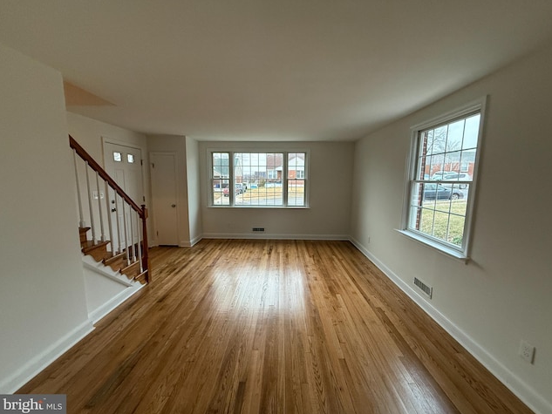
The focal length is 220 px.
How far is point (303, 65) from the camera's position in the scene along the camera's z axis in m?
1.67

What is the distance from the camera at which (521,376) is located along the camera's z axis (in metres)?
1.49

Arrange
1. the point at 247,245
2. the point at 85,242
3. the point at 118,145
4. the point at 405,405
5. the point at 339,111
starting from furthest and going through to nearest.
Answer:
the point at 247,245, the point at 118,145, the point at 339,111, the point at 85,242, the point at 405,405

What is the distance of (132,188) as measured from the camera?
4.18 m

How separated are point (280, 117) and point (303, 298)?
95.2 inches

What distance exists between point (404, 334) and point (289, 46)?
2602 millimetres

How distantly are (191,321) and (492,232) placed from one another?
9.23ft

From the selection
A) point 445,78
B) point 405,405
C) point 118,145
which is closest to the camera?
point 405,405

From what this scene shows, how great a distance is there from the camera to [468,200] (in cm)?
198

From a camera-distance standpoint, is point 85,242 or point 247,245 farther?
point 247,245

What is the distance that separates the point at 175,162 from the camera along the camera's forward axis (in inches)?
181

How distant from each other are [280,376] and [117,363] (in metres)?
1.29

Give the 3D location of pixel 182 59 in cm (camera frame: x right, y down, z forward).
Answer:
(-67, -106, 159)

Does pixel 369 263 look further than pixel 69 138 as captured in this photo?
Yes

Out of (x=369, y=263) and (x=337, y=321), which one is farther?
(x=369, y=263)

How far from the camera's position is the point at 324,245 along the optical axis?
4.97 meters

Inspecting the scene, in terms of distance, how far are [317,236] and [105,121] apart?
4.66 meters

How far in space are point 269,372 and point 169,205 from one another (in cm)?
401

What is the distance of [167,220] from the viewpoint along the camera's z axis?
4.79 metres

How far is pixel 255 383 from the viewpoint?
1575mm

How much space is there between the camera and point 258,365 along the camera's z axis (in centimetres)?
173

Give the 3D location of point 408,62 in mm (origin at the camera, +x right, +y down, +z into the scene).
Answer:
(961, -1050, 1591)

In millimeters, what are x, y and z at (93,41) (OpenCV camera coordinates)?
(-1152, -1048, 1399)
